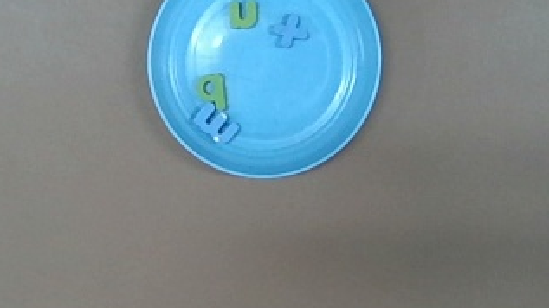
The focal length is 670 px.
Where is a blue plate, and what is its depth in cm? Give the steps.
Position in the image: (264, 52)
Opposite edges: (148, 60), (380, 60)
Apparent size = 380 - 148 = 232 px
True size: about 19.9 cm
Distance = focal length * true size / apparent size = 670 * 19.9 / 232 = 57.5 cm
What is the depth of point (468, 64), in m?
0.60
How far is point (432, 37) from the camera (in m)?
0.59
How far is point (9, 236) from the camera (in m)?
0.62
